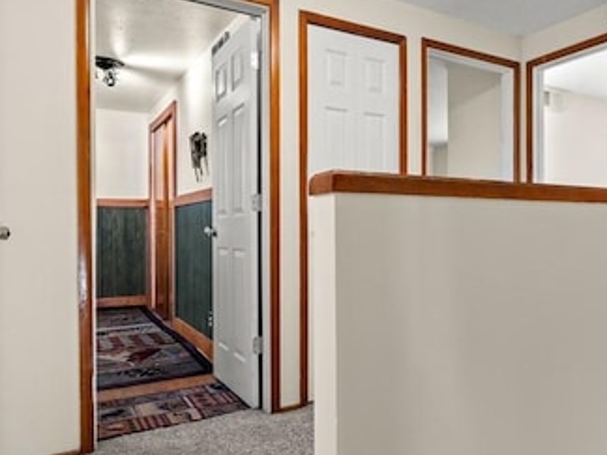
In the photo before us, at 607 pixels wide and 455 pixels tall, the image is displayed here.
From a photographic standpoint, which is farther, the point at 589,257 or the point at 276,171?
the point at 276,171

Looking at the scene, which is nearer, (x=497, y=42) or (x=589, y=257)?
(x=589, y=257)

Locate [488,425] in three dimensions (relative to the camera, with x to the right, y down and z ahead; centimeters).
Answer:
(49, 52, 131)

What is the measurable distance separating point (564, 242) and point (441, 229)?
19.4 inches

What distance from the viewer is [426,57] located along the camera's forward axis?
308cm

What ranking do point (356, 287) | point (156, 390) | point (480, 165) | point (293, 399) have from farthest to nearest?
point (480, 165) → point (156, 390) → point (293, 399) → point (356, 287)

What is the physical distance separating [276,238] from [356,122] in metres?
0.81

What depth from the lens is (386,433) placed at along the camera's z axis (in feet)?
3.87

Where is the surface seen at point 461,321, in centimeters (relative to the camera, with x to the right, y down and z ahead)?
(41, 24, 128)

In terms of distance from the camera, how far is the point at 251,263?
2.77 m

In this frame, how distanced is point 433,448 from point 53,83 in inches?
76.1

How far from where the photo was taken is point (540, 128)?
3.43 metres

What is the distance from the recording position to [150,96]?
5.84m

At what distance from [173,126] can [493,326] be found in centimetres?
460

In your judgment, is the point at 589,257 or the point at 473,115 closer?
the point at 589,257

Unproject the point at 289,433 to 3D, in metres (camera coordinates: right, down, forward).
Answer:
(-0.04, 0.89, 2.29)

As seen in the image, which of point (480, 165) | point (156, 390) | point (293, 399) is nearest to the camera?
point (293, 399)

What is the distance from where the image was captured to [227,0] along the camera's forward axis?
257cm

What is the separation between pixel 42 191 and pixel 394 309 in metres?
1.58

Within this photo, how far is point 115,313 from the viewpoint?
5.95 meters

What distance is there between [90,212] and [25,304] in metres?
0.41

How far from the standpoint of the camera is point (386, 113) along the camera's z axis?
298 cm

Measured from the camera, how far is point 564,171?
5361mm
